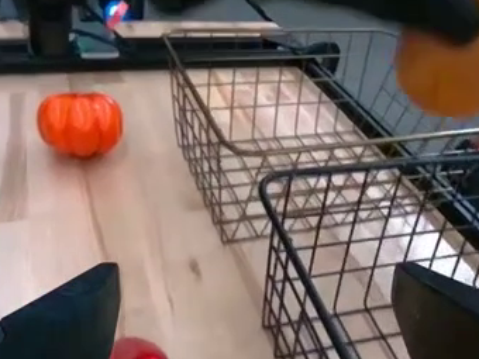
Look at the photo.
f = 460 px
Query: Find: distance between gripper tips and the orange tomato located at [81, 116]. Tell me briefly.
Result: 374 millimetres from the fingertips.
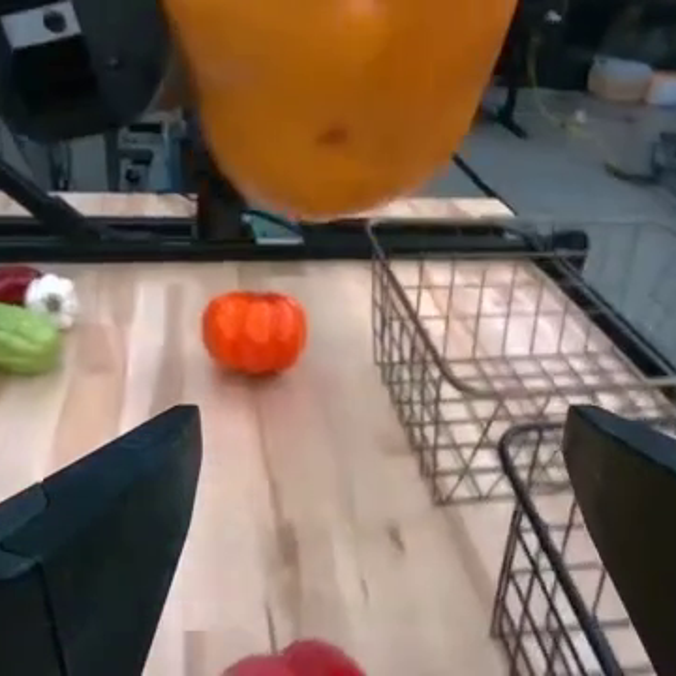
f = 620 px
Query: Find: distance between gripper tips and the fruit located at [254, 322]. Tell me briefly.
Result: 360 millimetres from the fingertips.
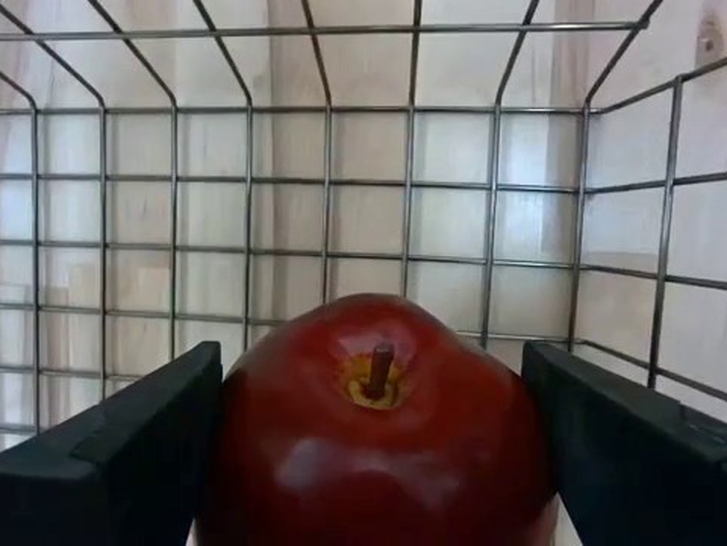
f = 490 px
Query: Find: distance between gripper tips and the red apple. Tell me briefly.
Result: 32 millimetres from the fingertips.
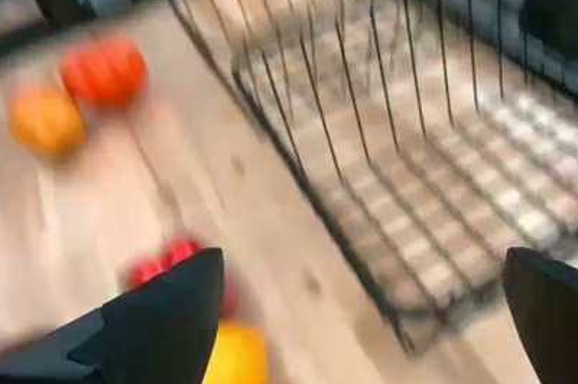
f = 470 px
Query: Find: distance between gripper tips and the fruit located at [104, 68]. Tell me briefly.
Result: 442 millimetres from the fingertips.
